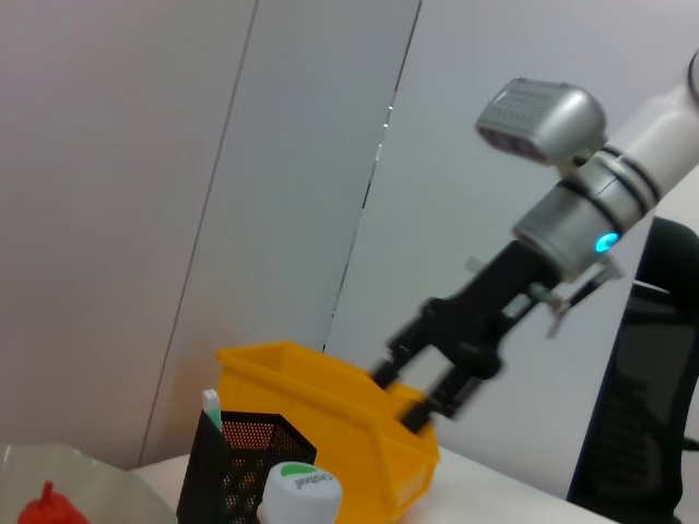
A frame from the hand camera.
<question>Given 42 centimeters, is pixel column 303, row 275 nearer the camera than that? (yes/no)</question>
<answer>no</answer>
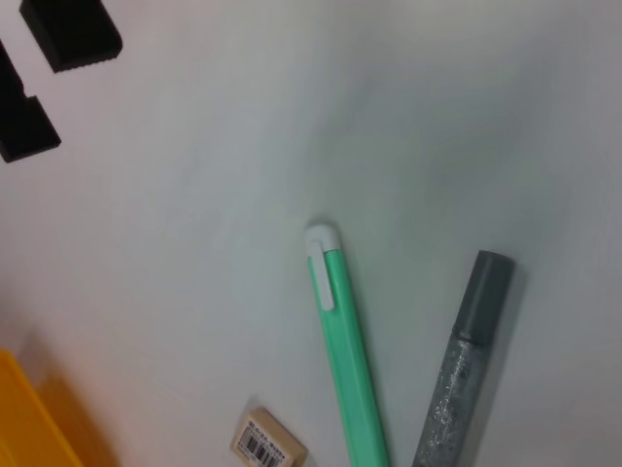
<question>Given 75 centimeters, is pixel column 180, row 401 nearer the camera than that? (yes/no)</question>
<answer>yes</answer>
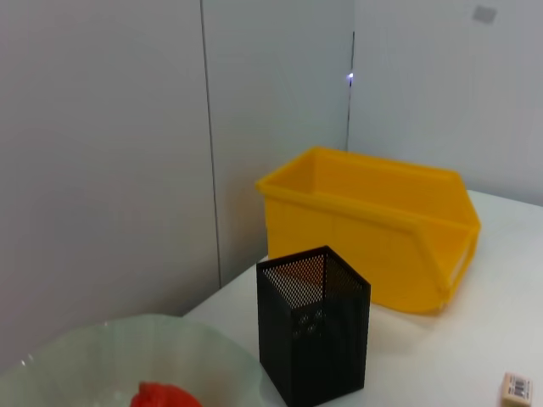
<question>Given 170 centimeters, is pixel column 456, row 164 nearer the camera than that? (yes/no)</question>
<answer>yes</answer>
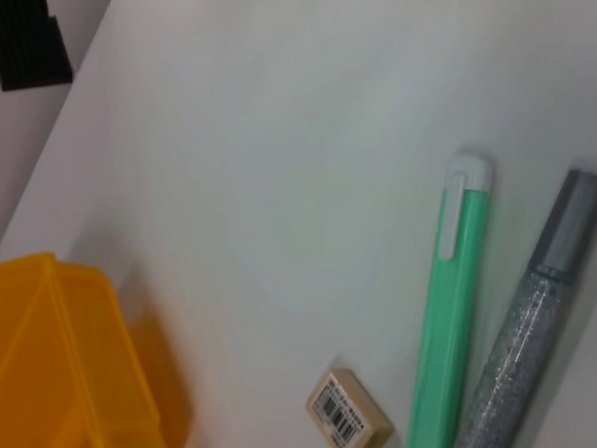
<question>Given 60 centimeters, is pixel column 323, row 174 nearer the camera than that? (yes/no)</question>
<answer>yes</answer>
